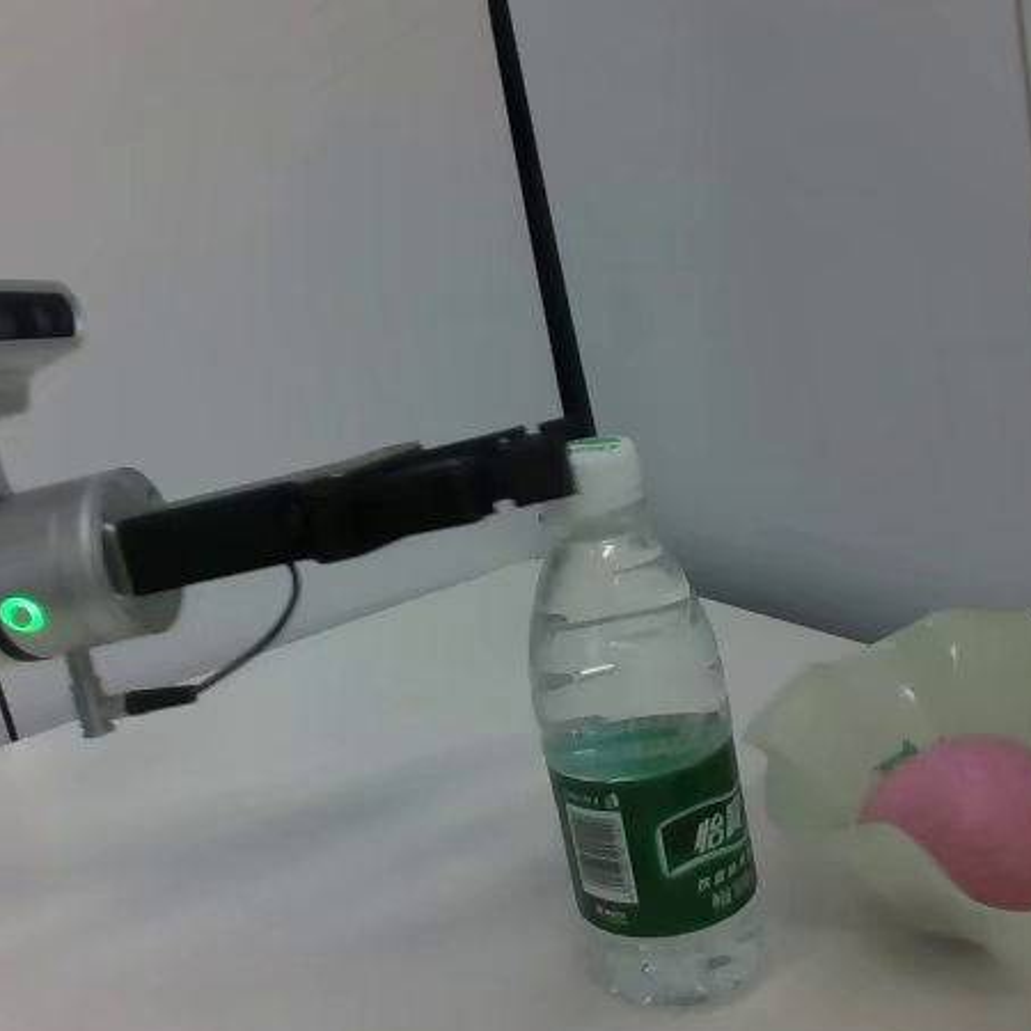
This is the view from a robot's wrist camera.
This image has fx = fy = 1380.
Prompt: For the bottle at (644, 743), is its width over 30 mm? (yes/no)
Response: Yes

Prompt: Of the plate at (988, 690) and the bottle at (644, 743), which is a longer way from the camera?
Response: Looks like the plate.

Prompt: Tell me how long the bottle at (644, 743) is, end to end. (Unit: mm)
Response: 177 mm.

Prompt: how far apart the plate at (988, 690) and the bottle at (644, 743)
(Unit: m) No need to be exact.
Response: Around 0.19 m, point to point.

